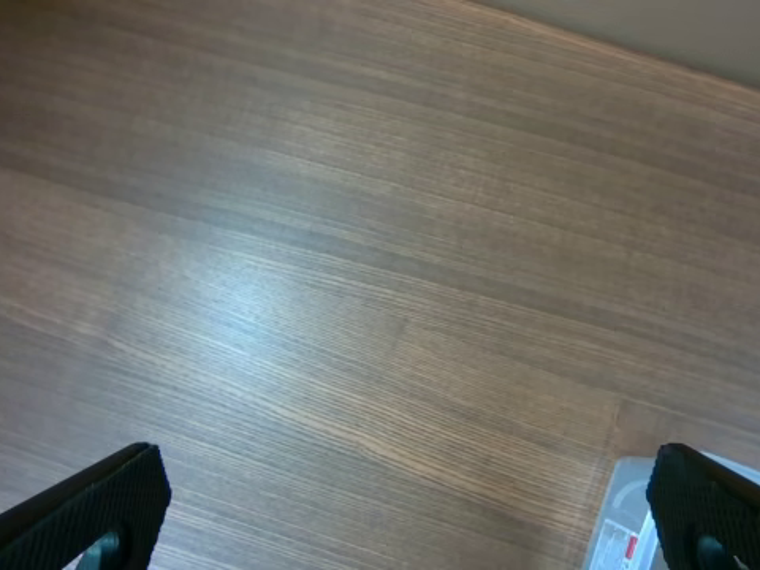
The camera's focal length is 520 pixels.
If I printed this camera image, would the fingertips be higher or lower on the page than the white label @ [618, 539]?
higher
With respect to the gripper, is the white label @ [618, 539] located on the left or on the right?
right
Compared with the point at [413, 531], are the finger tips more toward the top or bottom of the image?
top
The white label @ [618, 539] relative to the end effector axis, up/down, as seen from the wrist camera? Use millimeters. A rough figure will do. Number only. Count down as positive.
231
